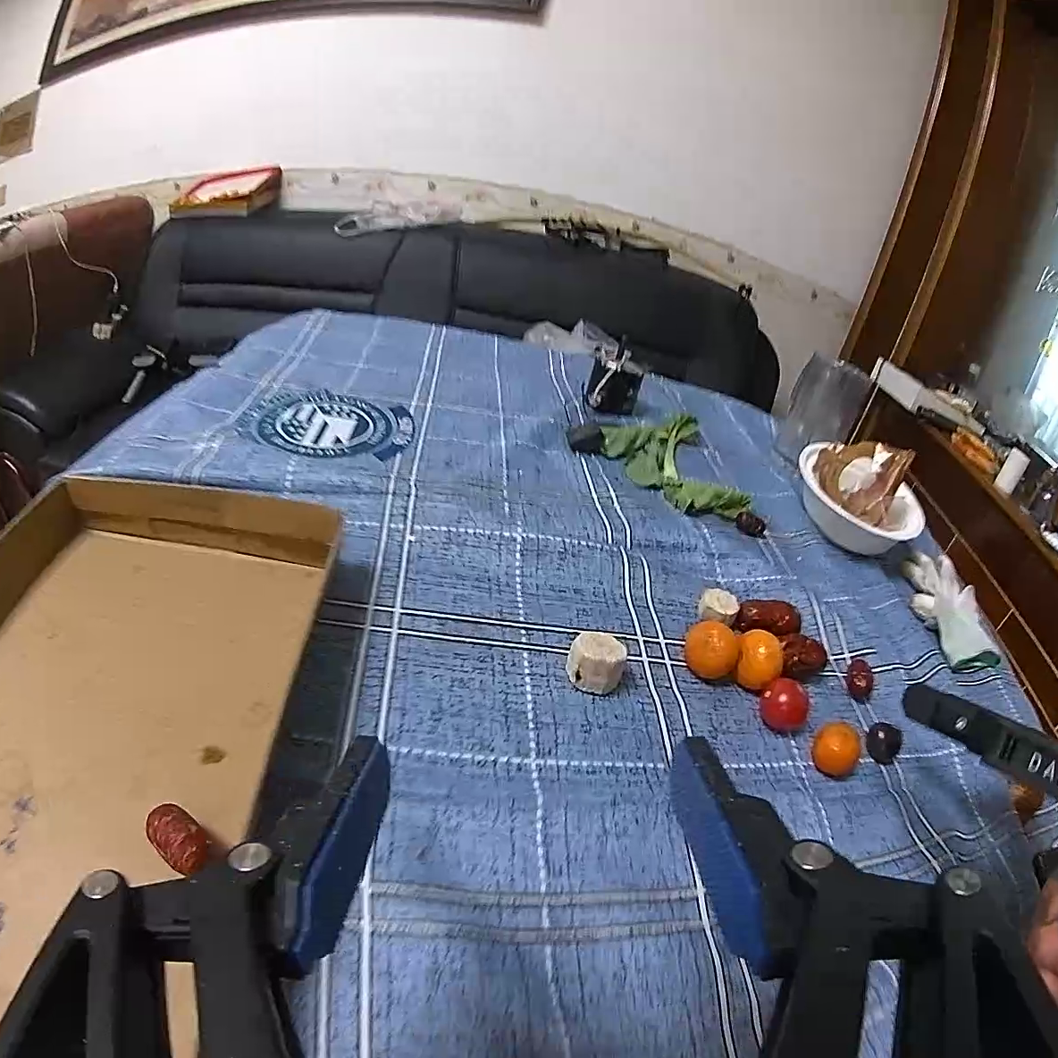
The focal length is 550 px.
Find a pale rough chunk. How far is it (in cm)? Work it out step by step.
Position in the image: (595, 667)
Edge pixels: (588, 693), (603, 633)
Size in pixels = √((603 - 588)² + (693 - 633)²) = 62 px
True size ≈ 3.2 cm
Distance from the camera = focal length · true size / size in pixels = 550 · 3.2 / 62 = 28.4 cm
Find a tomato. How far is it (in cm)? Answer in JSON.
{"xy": [838, 743], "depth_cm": 26.4}
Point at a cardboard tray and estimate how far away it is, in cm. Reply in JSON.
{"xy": [109, 667], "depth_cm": 20.8}
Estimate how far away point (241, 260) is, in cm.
110.9
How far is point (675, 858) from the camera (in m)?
0.222
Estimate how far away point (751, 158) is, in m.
1.101
